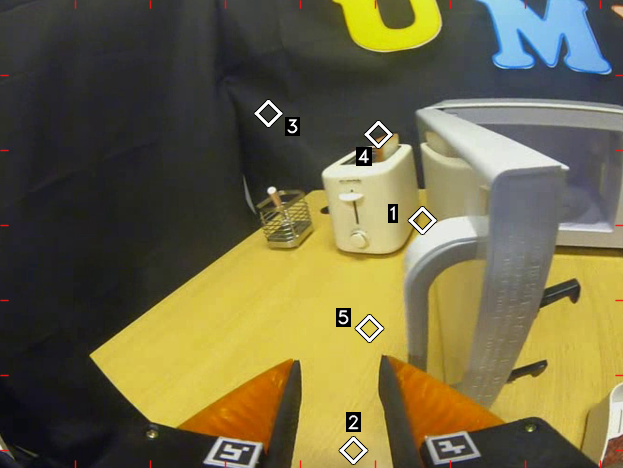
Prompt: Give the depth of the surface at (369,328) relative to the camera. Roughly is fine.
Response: 34 cm

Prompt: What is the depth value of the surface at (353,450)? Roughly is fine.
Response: 20 cm

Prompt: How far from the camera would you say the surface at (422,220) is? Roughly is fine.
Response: 55 cm

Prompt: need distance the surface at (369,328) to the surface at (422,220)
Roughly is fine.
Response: 29 cm

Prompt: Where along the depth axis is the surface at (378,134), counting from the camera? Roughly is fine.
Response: 79 cm

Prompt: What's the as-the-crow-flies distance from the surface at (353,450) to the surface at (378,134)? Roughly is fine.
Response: 80 cm

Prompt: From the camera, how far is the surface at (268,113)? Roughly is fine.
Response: 88 cm

